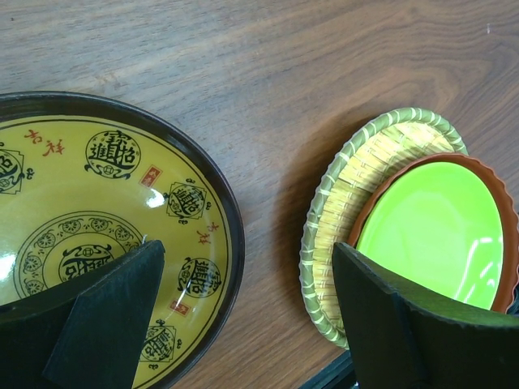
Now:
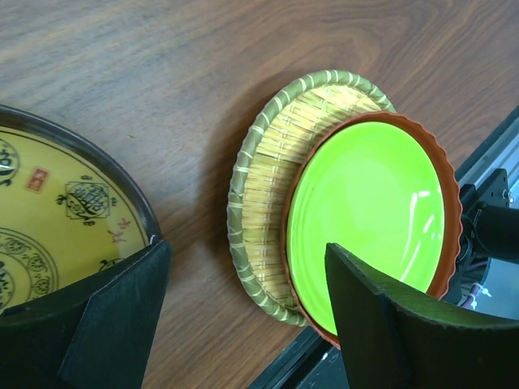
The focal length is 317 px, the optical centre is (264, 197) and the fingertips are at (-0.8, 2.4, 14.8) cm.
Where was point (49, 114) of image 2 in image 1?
[169, 119]
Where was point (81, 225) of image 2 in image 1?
[176, 223]
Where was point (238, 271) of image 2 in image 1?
[302, 287]
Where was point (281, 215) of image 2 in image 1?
[347, 240]
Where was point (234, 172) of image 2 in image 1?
[317, 193]
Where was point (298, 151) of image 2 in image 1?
[371, 180]
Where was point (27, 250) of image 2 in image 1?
[130, 238]
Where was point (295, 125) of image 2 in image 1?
[374, 156]
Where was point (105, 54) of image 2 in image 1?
[222, 71]
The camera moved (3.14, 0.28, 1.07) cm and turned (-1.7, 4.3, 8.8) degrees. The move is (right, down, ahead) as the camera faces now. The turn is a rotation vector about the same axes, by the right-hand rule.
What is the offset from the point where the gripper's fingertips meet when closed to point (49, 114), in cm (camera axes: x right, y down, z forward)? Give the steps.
Match in image 1: (169, 119)
Lens distortion: small
Corrected for the turn = (169, 119) rotated by (1.7, -4.3, -8.8) degrees = (130, 125)
Parallax in x = 130 - 49 = 81 px
Pixels from centre = 130 - 264 = -134 px
Depth = (focal length × move right - pixels from centre × move ahead) / parallax = (317 × 3.14 - (-134) × 1.07) / 81 = (995.38 - (-143.38)) / 81 = 1138.76 / 81 = 14.1 cm
Right of the camera = (x - centre x) × depth / focal length = (49 - 264) × 14.1 / 317 = -9.6 cm
Down from the camera = (y - centre y) × depth / focal length = (114 - 197) × 14.1 / 317 = -3.7 cm
Offset = (right, down, depth) - fingertips = (-9.6, -3.7, 14.1) - (-0.8, 2.4, 14.8) = (-8.8, -6.1, -0.7) cm
Would closing now pinch that exact spot? no
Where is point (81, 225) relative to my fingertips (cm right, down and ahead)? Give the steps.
Match in image 1: (176, 223)
Lens distortion: small
Corrected for the turn = (176, 223) rotated by (1.7, -4.3, -8.8) degrees = (155, 229)
Parallax in x = 155 - 81 = 74 px
Pixels from centre = 155 - 264 = -109 px
Depth = (focal length × move right - pixels from centre × move ahead) / parallax = (317 × 3.14 - (-109) × 1.07) / 74 = (995.38 - (-116.63)) / 74 = 1112.01 / 74 = 15.0 cm
Right of the camera ≈ -8.8 cm
Down from the camera ≈ 1.4 cm
Offset = (right, down, depth) - fingertips = (-8.8, 1.4, 15.0) - (-0.8, 2.4, 14.8) = (-8.0, -1.0, 0.2) cm
Would closing now pinch that exact spot? no
